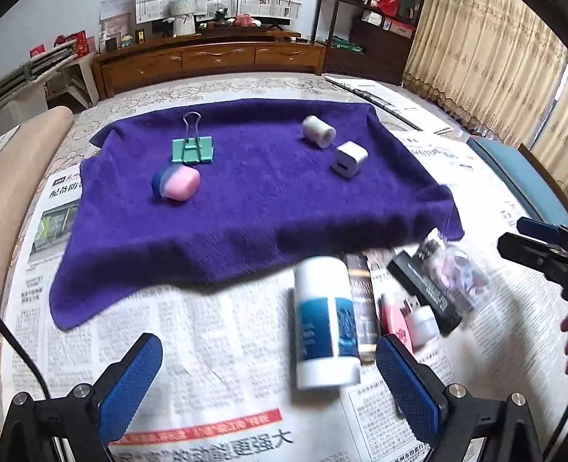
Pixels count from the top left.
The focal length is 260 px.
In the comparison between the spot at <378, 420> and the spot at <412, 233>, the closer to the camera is the spot at <378, 420>.
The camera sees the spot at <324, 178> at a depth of 25.1 centimetres.
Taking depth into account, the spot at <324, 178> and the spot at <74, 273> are 23.1 centimetres apart.
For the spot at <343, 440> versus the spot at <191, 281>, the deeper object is the spot at <191, 281>.
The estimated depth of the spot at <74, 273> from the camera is 12.7 centimetres.
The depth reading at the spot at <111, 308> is 14.4 centimetres.
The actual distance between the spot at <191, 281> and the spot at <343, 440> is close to 14.1 centimetres.
